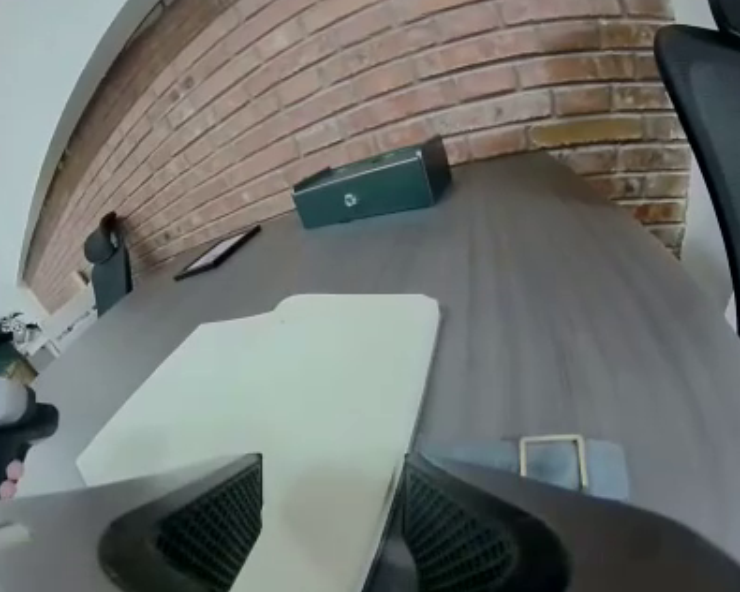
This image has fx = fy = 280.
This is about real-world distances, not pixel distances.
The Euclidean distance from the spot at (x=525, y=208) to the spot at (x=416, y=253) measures 0.140 m.
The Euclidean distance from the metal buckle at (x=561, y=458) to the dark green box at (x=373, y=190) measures 0.398 m.
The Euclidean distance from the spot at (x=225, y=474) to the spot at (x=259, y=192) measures 0.790 m.
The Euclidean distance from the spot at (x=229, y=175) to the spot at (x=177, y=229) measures 0.372 m.
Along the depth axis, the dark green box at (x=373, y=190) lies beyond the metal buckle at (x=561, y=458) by 0.324 m.
